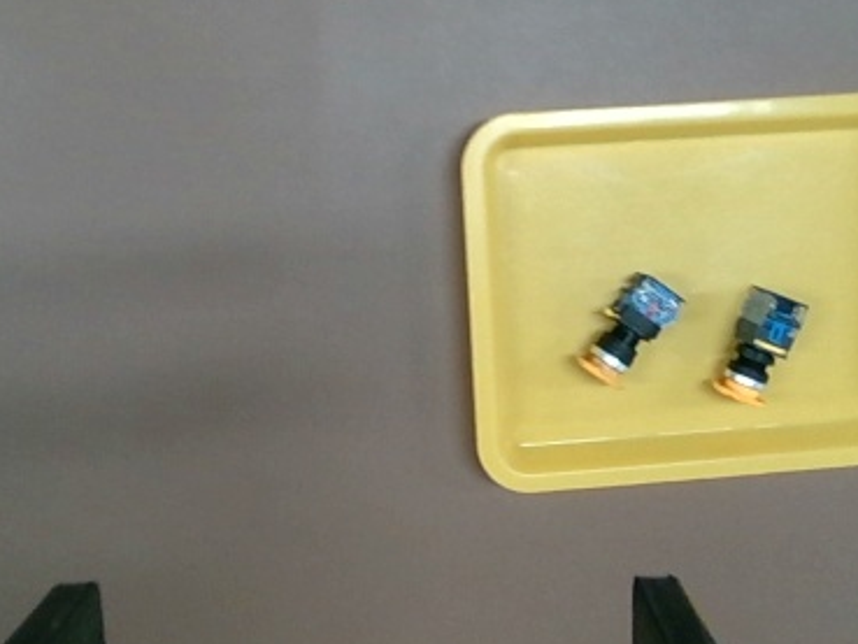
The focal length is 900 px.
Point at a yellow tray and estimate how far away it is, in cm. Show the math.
Position in the image: (798, 196)
Edges: (698, 105), (721, 474)
Size in the image = √((721 − 698)² + (474 − 105)²) = 370 px
True size ≈ 26.0 cm
Distance = focal length × true size ÷ size in the image = 900 × 26.0 ÷ 370 = 63.2 cm
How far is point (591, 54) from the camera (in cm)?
61.6
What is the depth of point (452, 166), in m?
0.62
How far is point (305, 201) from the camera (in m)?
0.62
